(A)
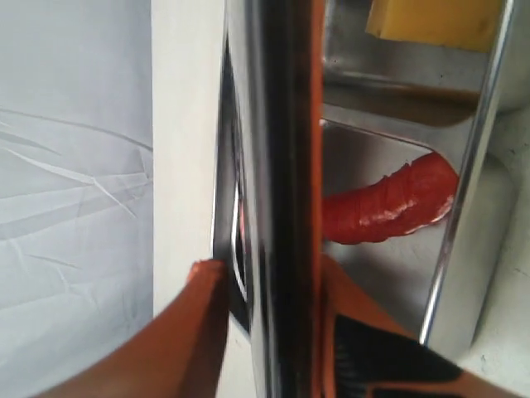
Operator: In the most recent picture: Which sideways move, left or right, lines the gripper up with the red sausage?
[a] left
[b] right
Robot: b
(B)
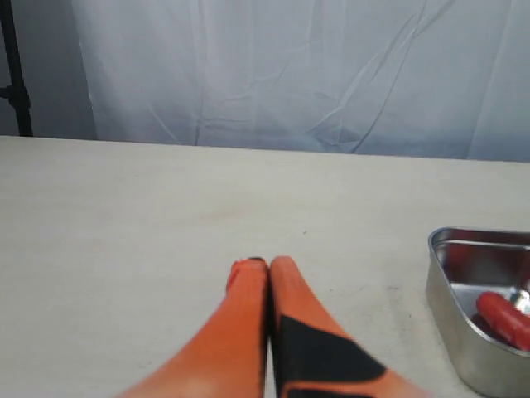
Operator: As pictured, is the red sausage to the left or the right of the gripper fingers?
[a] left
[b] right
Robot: b
